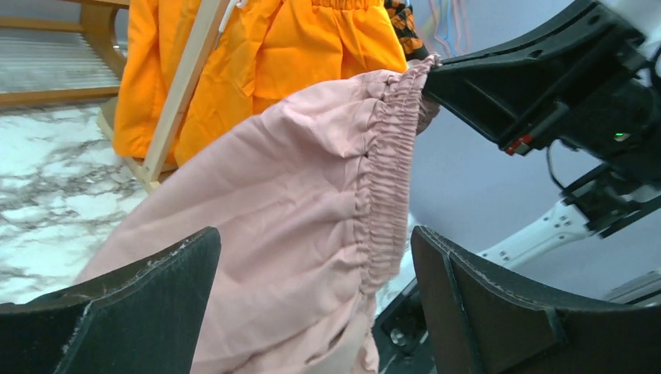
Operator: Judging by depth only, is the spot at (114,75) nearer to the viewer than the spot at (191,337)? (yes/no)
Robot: No.
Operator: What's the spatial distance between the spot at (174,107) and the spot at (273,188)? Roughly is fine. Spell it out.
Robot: Two hundred twenty-three millimetres.
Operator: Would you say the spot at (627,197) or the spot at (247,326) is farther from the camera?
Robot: The spot at (627,197).
